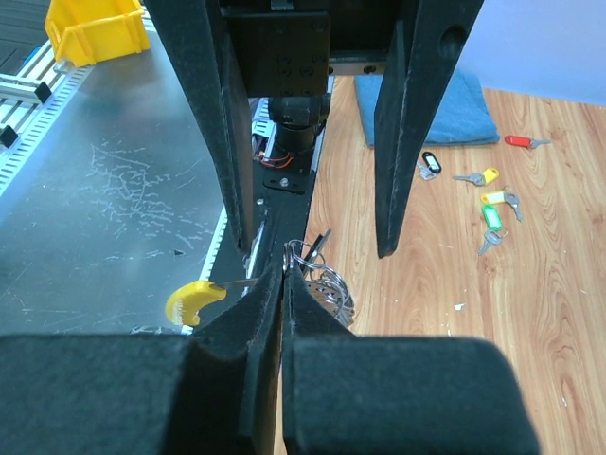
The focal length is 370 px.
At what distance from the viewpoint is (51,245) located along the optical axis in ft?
1.707

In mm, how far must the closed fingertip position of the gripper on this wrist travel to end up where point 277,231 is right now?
402

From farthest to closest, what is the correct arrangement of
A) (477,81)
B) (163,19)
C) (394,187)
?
(477,81) > (394,187) > (163,19)

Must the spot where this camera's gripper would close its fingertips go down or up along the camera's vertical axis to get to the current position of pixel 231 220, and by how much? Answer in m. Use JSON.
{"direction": "up", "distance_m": 0.021}

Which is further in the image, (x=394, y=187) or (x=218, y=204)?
(x=218, y=204)

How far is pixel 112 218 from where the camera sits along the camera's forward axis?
0.547 m

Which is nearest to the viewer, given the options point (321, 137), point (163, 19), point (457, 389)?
point (457, 389)

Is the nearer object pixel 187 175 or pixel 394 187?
pixel 394 187

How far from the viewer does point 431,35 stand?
0.110 meters

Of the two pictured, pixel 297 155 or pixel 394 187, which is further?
pixel 297 155

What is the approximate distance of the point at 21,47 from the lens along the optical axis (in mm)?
1866

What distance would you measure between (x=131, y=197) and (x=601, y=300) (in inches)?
27.94

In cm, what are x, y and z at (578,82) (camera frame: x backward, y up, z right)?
(-75.5, 29.4, 57.5)

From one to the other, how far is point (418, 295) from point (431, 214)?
0.461 ft

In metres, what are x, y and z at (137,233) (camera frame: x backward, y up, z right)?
(-0.535, -0.012, -0.237)

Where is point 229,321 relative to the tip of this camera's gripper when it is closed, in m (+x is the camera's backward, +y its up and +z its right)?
(0.062, -0.003, -0.010)

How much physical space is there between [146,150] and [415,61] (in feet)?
1.923

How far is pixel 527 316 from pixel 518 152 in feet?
1.021

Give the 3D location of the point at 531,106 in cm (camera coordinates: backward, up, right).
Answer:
(-72.5, 23.6, 46.0)

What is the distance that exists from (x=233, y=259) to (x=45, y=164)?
35.8cm

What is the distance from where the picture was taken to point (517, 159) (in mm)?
650

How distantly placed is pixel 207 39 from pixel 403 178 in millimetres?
80

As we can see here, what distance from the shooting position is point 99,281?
49.7 cm

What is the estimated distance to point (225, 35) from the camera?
0.120 meters

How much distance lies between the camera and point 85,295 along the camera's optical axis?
486 millimetres

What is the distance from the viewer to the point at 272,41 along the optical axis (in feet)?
0.465

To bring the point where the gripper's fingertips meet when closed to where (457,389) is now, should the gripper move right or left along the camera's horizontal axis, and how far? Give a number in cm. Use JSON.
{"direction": "right", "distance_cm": 2.0}
